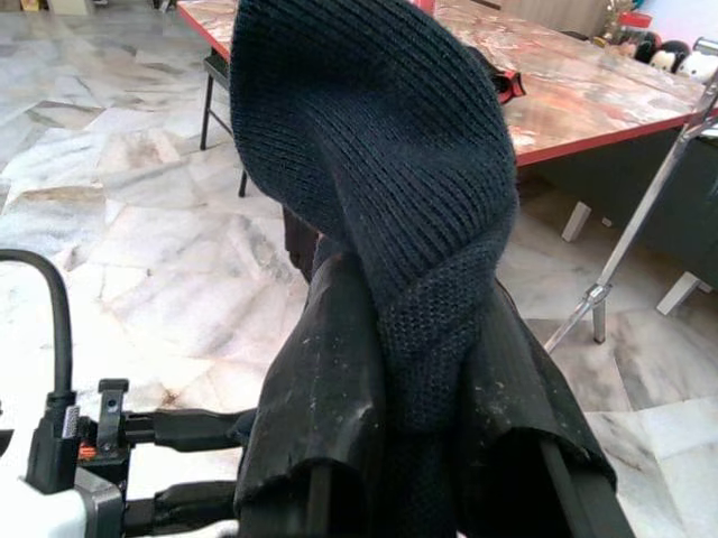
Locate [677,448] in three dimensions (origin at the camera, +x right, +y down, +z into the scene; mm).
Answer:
(695, 412, 999)

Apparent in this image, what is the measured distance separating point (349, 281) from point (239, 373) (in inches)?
40.52

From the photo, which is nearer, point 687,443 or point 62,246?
point 687,443

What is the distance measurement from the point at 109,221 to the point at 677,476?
159.8cm

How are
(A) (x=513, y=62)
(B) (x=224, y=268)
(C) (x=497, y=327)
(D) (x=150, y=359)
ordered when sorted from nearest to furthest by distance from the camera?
(C) (x=497, y=327), (A) (x=513, y=62), (D) (x=150, y=359), (B) (x=224, y=268)

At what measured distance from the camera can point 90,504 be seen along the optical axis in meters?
0.171

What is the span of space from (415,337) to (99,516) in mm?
176

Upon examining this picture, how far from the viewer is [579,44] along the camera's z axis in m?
1.013

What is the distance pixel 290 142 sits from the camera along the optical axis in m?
0.080

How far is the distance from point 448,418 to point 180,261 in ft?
4.312

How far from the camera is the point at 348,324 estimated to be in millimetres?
62

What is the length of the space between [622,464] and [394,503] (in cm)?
112.8

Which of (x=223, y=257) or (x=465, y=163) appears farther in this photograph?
(x=223, y=257)

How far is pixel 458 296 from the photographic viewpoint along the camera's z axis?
0.060 meters

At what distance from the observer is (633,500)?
0.912 m

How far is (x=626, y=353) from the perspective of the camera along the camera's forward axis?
1184 mm

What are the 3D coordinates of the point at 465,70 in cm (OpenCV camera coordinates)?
(1.5, -2.8, 6.5)

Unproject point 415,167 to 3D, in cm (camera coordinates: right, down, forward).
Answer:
(0.8, -1.4, 6.6)

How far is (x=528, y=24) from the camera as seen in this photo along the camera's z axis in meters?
1.101

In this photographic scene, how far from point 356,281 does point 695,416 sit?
4.291 feet

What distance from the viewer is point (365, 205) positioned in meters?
0.069

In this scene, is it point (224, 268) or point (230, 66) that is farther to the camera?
point (224, 268)

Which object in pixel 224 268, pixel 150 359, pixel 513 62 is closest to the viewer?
pixel 513 62
